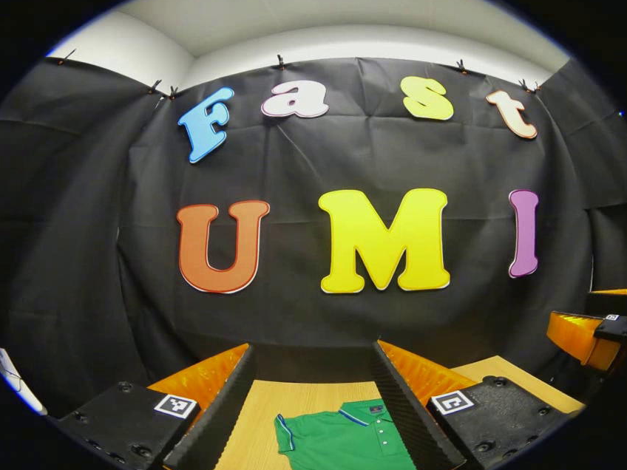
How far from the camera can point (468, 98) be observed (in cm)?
64.0

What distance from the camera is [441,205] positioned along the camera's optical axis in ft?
1.937

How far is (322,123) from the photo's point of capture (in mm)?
675

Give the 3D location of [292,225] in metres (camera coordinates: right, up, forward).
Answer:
(-0.055, 0.028, 0.619)

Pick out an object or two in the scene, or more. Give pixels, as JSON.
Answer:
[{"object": "wooden table", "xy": [259, 428]}, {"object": "green shirt", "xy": [347, 452]}, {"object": "black cloth wall", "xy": [66, 237]}]

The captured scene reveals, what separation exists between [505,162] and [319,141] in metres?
0.621

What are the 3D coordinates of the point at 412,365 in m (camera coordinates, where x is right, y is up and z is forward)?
(0.055, -0.080, 0.102)

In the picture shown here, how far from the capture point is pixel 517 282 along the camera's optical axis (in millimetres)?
493

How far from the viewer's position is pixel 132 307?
0.570m

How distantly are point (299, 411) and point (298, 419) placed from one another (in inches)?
1.38

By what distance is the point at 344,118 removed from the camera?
67.6cm

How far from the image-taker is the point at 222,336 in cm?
56.6

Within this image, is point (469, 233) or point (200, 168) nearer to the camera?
point (469, 233)

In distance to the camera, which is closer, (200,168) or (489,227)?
(489,227)

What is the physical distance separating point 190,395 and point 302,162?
2.184 ft

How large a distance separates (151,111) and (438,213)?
118.4 cm

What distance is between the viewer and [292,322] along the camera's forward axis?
567mm
